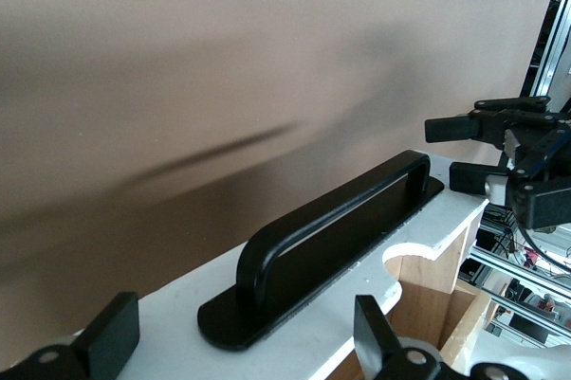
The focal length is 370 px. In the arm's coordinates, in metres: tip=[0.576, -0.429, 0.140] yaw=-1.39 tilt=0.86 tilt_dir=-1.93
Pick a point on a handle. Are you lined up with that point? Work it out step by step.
Handle: pixel (310, 218)
Going straight down, the gripper lands at: (247, 302)
Gap right in the picture: about 0.052 m
Gap up in the picture: about 0.016 m
Picture right, in the arm's axes = (cos(yaw), sin(yaw)) = (cos(-1.39), sin(-1.39)) = (0.180, -0.984)
Picture up, in the arm's axes = (-sin(yaw), cos(yaw)) = (0.984, 0.180)
Move = gap right * picture right + gap up * picture up = 0.052 * (0.180, -0.984) + 0.016 * (0.984, 0.180) = (0.025, -0.048) m
Target = tip + move = (0.576, -0.429) + (0.025, -0.048) = (0.601, -0.477) m
Length of the move = sqrt(0.025^2 + (-0.048)^2) = 0.054 m
Lined up (within 0.02 m)? 0.054 >= 0.02, so no
